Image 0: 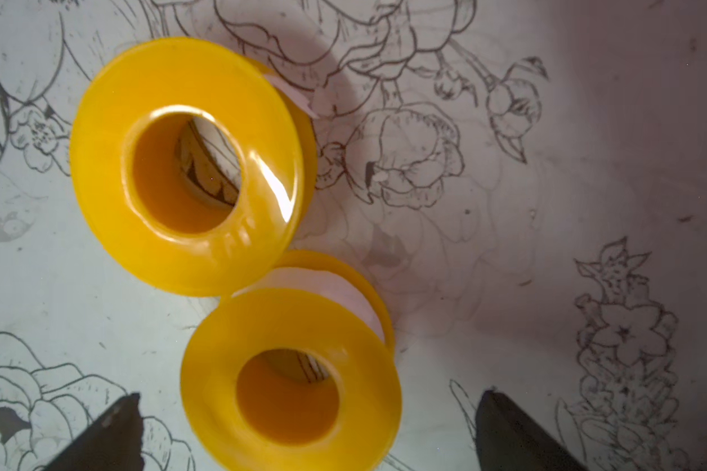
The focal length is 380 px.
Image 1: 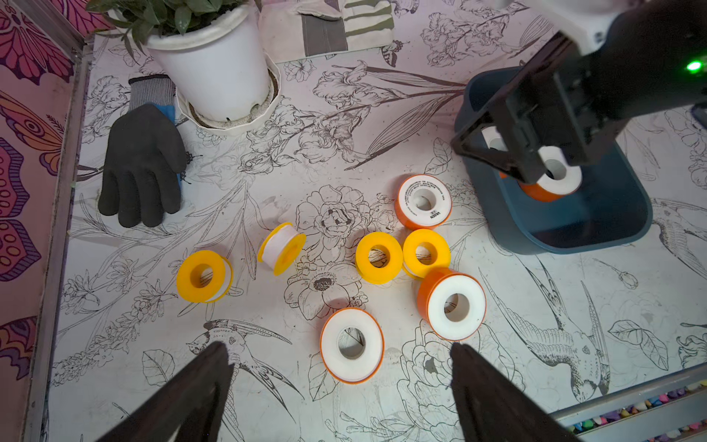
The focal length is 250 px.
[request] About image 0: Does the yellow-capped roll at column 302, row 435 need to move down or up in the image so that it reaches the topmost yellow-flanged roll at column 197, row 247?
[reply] up
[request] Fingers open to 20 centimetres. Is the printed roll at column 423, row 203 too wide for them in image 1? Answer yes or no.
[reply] no
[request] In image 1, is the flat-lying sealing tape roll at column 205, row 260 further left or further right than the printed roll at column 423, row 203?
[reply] left
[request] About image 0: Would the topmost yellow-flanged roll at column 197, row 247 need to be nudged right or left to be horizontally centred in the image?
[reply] right
